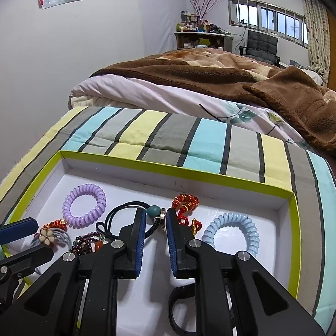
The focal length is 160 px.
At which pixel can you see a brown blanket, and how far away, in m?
(233, 74), 0.487 m

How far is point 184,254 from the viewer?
73 mm

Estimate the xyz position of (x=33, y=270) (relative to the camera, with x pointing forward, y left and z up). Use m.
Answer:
(0.067, 0.099, -0.077)

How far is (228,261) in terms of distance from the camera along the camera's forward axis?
2.72 inches

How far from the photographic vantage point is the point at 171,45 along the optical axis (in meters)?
1.722

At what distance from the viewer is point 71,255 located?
0.199ft

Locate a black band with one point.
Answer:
(176, 310)

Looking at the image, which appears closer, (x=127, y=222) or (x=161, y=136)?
(x=127, y=222)

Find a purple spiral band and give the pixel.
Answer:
(84,205)

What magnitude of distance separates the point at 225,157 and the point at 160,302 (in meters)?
0.170

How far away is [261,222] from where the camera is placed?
132mm

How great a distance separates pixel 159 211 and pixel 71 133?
229 mm

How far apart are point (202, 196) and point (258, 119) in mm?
294

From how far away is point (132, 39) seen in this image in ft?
3.955

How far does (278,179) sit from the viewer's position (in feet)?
0.545

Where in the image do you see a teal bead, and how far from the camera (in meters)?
[154,211], 0.135 meters

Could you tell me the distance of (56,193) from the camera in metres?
0.167

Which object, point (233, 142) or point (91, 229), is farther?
point (233, 142)

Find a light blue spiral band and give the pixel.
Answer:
[231, 233]

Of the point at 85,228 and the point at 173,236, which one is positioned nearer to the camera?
the point at 173,236

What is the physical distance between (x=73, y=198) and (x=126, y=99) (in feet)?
1.286

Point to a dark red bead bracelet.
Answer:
[88, 242]

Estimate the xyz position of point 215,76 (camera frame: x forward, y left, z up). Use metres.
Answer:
(0.496, -0.178, 0.335)
